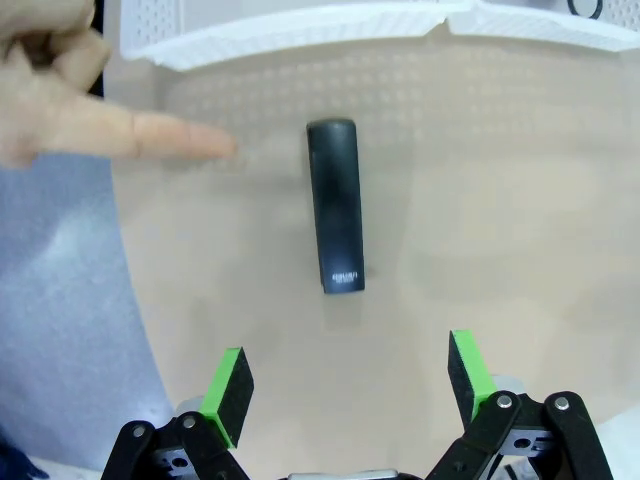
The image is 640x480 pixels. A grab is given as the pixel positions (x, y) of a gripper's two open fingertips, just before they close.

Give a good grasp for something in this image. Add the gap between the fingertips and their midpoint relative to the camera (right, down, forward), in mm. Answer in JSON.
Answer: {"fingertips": [[298, 215], [373, 207]], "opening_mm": 50, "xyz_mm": [9, -23, 238]}

